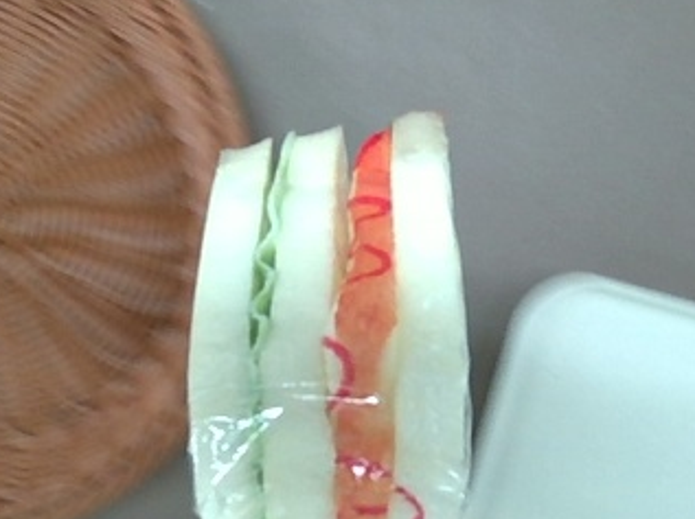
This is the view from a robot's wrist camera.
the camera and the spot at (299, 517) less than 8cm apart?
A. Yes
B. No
B.
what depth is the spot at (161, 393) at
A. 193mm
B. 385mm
B.
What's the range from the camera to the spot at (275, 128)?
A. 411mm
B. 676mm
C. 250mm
A.
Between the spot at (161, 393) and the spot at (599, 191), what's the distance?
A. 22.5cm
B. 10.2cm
A.
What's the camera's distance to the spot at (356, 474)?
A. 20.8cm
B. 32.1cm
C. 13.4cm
C.
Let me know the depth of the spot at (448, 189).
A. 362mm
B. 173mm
B.
